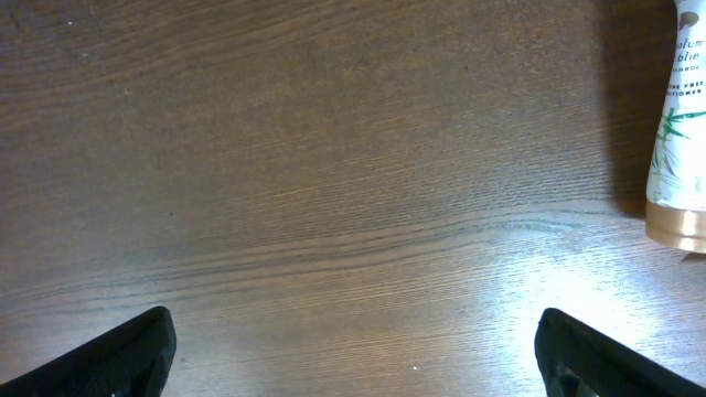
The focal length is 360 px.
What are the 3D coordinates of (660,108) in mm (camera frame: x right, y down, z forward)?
(199, -57, 227)

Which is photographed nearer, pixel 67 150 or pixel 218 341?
pixel 67 150

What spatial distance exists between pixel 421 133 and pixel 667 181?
145 mm

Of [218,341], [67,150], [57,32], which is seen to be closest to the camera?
[57,32]

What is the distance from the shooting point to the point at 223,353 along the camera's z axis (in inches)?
12.21

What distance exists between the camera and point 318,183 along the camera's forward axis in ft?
0.855

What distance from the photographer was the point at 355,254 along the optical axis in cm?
27.3

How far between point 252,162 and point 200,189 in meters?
0.047

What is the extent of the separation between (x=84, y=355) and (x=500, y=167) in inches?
9.50

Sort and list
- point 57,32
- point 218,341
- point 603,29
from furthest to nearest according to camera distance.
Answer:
point 218,341, point 57,32, point 603,29

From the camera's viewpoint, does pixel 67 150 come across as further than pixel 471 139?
Yes

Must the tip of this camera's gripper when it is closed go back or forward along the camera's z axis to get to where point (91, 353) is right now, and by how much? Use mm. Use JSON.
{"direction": "back", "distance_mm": 26}

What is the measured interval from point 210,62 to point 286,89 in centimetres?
5.5

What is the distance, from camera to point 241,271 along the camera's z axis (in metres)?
0.286

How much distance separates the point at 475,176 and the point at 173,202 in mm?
226

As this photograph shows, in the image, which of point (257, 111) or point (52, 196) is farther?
point (52, 196)

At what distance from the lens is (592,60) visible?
8.78 inches

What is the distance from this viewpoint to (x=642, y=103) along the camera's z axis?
0.227m

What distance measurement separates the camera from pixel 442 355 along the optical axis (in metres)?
0.291

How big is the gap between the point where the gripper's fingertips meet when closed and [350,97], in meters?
0.179

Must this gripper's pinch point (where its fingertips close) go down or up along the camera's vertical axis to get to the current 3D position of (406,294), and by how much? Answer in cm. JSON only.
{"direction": "down", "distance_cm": 4.1}

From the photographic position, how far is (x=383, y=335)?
0.291 metres

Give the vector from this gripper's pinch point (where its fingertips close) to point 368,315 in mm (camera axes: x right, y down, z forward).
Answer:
(15, 60, 192)

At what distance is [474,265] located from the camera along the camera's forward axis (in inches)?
10.53

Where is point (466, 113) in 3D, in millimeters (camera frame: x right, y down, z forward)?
(77, -56, 238)

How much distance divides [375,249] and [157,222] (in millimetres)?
173

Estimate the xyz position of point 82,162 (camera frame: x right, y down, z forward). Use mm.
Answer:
(-206, -27, 273)
